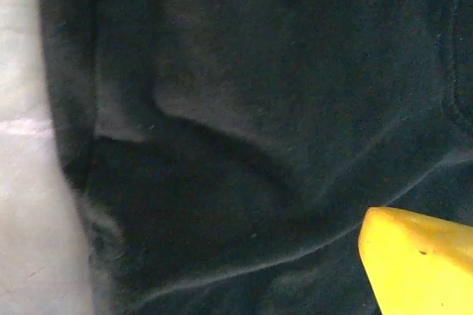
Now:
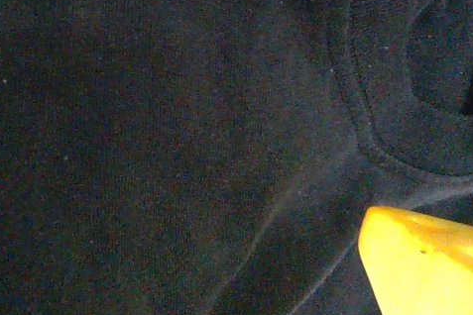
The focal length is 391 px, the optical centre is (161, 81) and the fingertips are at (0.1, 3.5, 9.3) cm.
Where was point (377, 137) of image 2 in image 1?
[456, 97]
